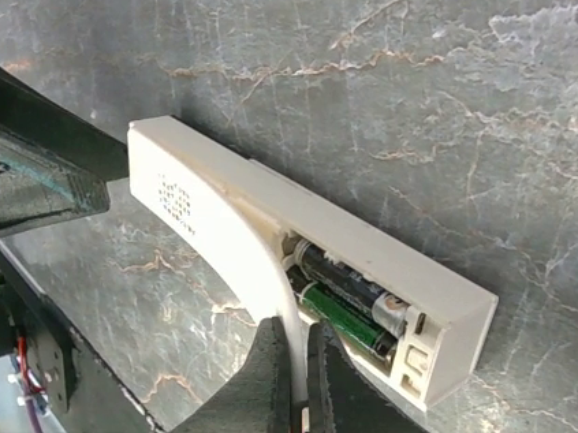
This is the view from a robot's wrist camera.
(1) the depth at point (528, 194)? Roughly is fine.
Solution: 14 centimeters.
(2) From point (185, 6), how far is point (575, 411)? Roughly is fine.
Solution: 19 centimeters.
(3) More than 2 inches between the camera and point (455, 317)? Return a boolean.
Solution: True
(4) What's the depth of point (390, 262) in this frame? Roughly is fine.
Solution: 16 centimeters.
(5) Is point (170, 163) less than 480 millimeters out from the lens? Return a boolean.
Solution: True
